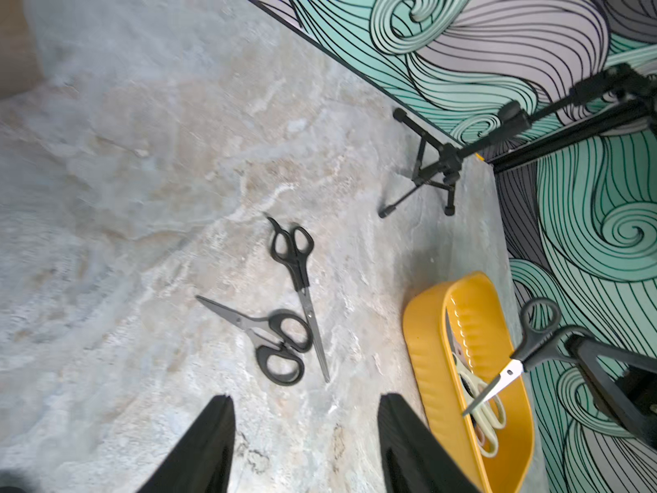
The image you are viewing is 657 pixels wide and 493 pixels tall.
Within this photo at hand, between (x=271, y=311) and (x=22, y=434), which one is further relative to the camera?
(x=271, y=311)

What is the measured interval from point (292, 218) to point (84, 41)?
0.215 m

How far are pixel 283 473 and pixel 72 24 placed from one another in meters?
0.379

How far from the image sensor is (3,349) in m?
0.144

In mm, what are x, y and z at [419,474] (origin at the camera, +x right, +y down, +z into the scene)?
(21, 50, 65)

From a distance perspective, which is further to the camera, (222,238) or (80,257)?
(222,238)

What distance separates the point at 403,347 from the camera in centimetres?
36.8

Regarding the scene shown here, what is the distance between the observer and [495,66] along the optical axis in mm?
494

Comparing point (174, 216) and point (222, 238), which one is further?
point (222, 238)

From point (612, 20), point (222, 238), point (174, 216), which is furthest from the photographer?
point (612, 20)

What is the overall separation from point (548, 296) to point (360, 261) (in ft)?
1.814

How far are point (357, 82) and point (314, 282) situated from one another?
0.983 feet

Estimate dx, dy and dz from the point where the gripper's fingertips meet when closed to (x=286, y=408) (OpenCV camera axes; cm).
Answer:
(-3.2, 8.7, 15.4)

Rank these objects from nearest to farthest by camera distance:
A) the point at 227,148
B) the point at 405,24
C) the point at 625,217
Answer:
the point at 227,148
the point at 405,24
the point at 625,217

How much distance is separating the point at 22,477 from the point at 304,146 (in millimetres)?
331

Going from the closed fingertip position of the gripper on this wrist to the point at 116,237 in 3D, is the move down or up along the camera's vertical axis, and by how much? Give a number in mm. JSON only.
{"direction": "up", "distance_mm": 58}

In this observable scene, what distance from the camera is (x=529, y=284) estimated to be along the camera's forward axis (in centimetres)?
68.6

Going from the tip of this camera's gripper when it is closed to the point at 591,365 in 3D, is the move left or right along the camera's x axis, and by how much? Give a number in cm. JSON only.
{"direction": "right", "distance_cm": 24.9}

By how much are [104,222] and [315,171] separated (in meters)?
0.216

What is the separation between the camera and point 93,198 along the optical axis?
0.186 meters

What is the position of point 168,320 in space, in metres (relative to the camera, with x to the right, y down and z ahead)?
(-0.123, 0.053, 0.201)

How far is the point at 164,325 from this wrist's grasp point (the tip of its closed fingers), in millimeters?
158

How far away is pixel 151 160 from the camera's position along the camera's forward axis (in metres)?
0.217

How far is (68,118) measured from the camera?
0.185 metres

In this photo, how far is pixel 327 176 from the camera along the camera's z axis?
1.127 ft

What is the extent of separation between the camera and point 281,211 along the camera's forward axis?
11.38 inches

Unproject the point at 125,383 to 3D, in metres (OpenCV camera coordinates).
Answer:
(-0.140, 0.088, 0.177)
